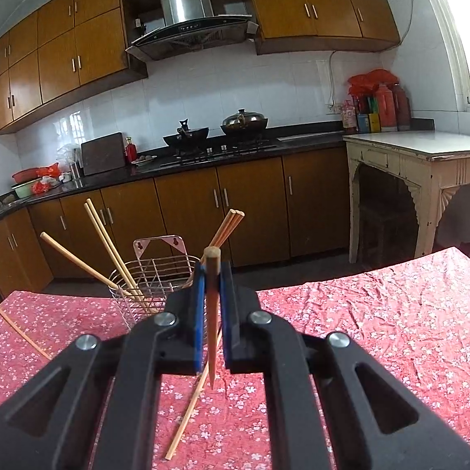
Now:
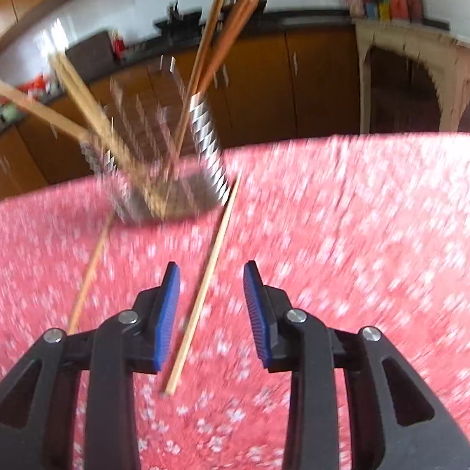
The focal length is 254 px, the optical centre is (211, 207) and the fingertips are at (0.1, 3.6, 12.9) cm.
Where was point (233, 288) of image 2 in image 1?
[214, 399]
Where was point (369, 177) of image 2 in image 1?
[329, 315]
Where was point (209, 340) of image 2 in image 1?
[196, 429]
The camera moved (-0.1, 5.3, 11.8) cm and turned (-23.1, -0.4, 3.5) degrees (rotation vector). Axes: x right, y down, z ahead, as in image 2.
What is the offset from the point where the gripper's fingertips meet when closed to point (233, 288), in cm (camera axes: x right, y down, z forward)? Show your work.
Match in image 1: (214, 399)
Lens distortion: too large to triangulate
Depth by eye ≈ 21.8 cm
Right of the camera ≈ 2.0 cm
Down from the camera ≈ 7.2 cm
From the fingertips = (right, down, depth) - fingertips = (2.0, 7.2, 21.8) - (0.1, 3.6, 12.9) = (1.9, 3.6, 8.9) cm
Between the fingers? no
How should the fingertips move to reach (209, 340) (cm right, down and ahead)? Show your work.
Match in image 1: (196, 429)
Lens distortion: too large to triangulate
Depth by eye ≈ 18.5 cm
Right of the camera ≈ -0.2 cm
Down from the camera ≈ 10.8 cm
From the fingertips = (right, down, depth) - fingertips = (-0.2, 10.8, 18.5) - (0.1, 3.6, 12.9) = (-0.3, 7.2, 5.6) cm
Between the fingers? no
